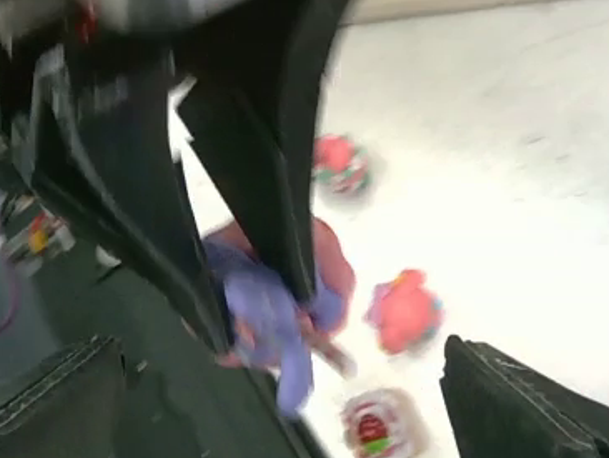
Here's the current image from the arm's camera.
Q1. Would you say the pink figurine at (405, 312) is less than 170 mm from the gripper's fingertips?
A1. nope

